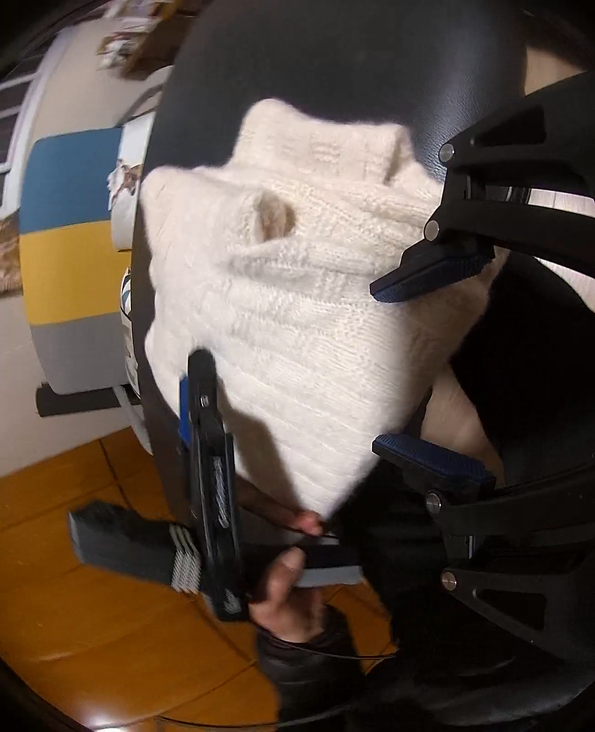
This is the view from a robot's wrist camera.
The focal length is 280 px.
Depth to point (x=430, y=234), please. 7.4 cm
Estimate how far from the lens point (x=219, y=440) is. 13.5 cm
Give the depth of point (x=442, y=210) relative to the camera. 6.8 cm
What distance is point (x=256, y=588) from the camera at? 12.8 cm
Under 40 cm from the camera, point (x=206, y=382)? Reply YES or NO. YES
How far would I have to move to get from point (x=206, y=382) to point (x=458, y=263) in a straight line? 14.4 cm
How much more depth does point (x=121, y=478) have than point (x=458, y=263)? 117.1 cm
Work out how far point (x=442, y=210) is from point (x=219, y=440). 13.8 cm
